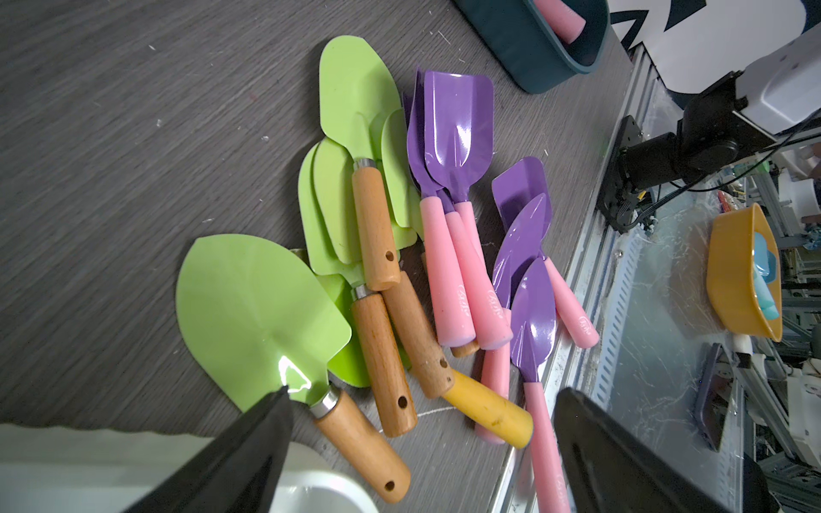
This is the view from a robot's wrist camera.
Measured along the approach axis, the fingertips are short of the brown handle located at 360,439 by 3.9 centimetres.
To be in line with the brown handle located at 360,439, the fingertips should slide 3.3 centimetres left.
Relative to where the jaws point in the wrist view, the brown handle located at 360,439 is 8.1 centimetres down.
